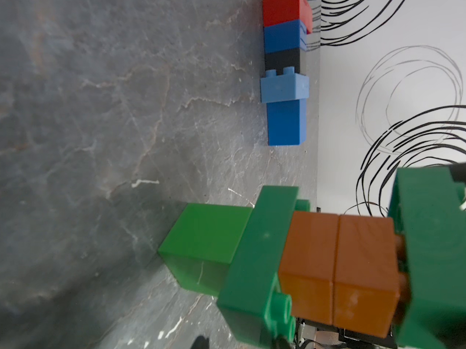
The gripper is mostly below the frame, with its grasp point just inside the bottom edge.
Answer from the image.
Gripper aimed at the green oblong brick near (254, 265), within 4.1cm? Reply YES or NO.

YES

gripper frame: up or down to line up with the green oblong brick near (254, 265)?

up

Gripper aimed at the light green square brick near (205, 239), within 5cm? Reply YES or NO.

YES

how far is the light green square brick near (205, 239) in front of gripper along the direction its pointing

about 3.0cm

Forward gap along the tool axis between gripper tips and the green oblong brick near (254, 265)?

about 1.2cm

